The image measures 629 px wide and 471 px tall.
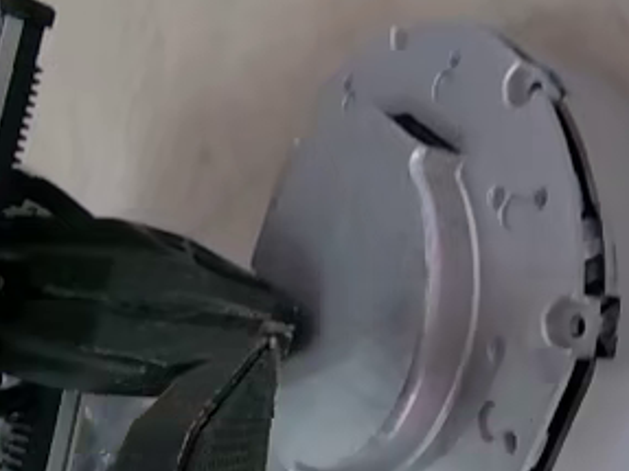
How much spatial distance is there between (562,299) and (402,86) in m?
0.050

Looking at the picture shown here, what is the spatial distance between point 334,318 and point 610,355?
4.9cm

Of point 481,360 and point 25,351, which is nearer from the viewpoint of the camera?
point 481,360

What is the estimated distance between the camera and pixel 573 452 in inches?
4.19

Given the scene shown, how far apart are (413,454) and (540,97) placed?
0.054m

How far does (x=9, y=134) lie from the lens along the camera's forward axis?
0.577ft

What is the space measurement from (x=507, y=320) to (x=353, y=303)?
0.096 ft

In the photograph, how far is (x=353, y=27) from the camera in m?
0.221

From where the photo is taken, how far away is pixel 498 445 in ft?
0.365

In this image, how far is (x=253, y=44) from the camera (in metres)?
0.265

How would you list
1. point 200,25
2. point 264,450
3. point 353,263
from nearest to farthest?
1. point 264,450
2. point 353,263
3. point 200,25

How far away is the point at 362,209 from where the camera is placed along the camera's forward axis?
0.137 meters

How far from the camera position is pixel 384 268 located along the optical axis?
12.8cm

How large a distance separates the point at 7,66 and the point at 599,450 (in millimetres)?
131

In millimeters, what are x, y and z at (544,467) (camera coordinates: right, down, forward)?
(29, 29, 106)

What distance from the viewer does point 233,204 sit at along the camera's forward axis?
0.264 meters

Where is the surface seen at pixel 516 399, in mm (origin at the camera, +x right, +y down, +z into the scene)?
(26, 21, 109)

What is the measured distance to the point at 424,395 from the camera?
0.119 meters

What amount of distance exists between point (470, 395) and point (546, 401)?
0.014 meters

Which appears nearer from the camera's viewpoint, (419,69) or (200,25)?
(419,69)

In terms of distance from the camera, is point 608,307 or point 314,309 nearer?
point 608,307

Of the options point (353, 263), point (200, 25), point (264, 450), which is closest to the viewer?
point (264, 450)

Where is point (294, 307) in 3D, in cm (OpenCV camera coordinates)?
(-0.3, 1.2, 14.8)
